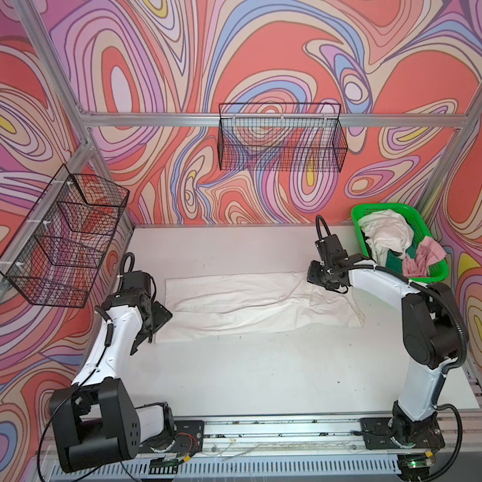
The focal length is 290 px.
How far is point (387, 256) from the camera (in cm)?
102.4
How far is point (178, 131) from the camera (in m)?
0.979
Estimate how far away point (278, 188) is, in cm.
115.9
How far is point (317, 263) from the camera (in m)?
0.896
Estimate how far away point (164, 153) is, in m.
1.033
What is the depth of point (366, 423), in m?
0.763
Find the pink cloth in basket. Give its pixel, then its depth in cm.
(428, 252), 103.8 cm
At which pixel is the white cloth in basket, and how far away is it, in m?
(383, 231), 1.064 m
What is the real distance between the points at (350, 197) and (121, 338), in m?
0.992
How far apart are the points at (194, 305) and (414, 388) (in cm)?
67.1
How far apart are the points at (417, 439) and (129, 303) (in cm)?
71.9
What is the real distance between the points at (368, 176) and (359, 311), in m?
0.513
